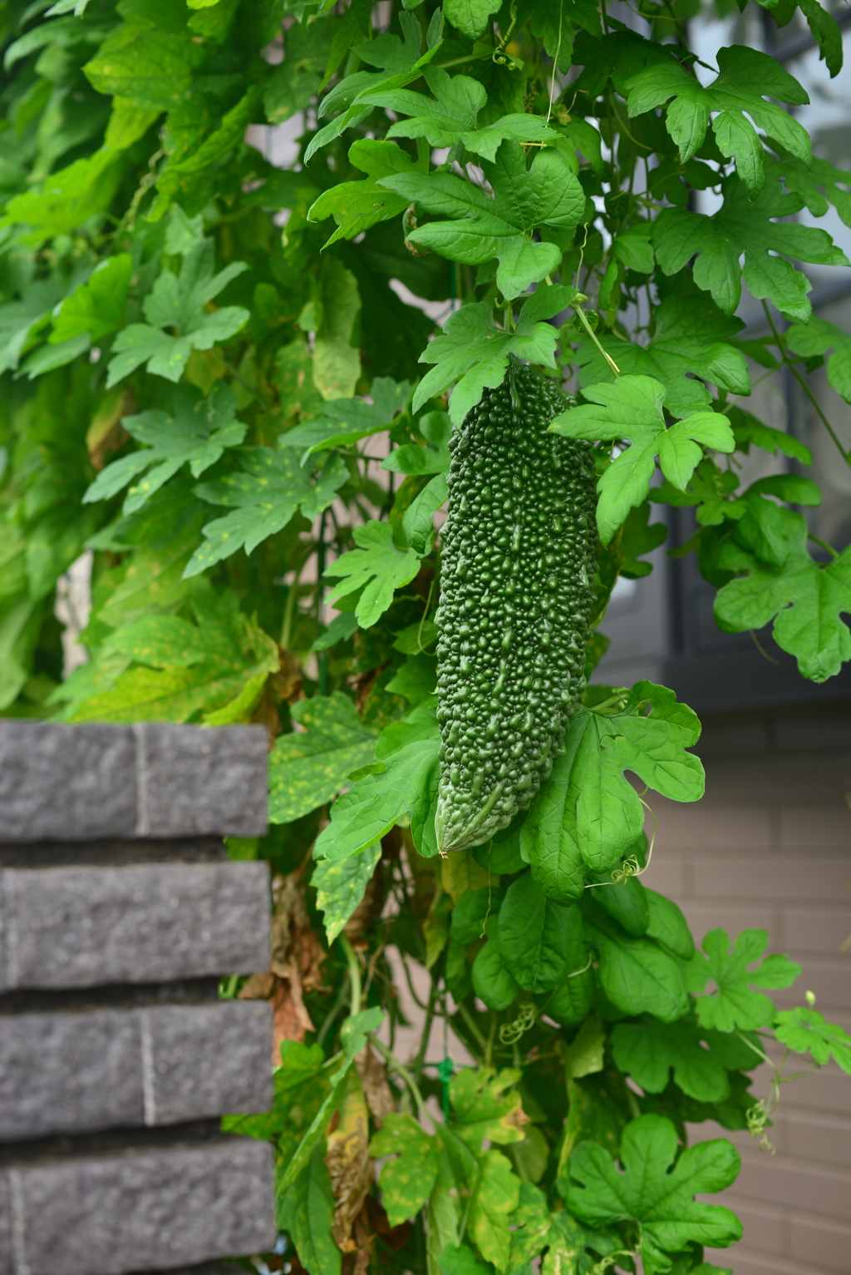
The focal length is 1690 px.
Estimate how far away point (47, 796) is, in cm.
72.2
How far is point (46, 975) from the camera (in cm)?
71.2
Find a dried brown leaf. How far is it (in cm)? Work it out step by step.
Position in the image: (349, 1162)
Opposite edges: (344, 1252), (354, 1069)
Size in pixels = sqrt((354 - 344)^2 + (1252 - 1069)^2) = 183 px
Actual size ≈ 11.7 cm
Depth = focal length * actual size / size in pixels = 1690 * 11.7 / 183 = 108.0 cm
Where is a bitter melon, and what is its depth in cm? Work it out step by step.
Position in the image: (509, 605)
Opposite edges: (482, 842), (532, 368)
Size in pixels = sqrt((532 - 482)^2 + (842 - 368)^2) = 477 px
Actual size ≈ 24.9 cm
Depth = focal length * actual size / size in pixels = 1690 * 24.9 / 477 = 88.2 cm
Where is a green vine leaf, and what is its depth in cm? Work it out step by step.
Position in the image: (602, 787)
Opposite edges: (535, 879), (676, 698)
Size in pixels = sqrt((676 - 535)^2 + (879 - 698)^2) = 229 px
Actual size ≈ 12.3 cm
Depth = focal length * actual size / size in pixels = 1690 * 12.3 / 229 = 90.8 cm
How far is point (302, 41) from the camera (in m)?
1.162
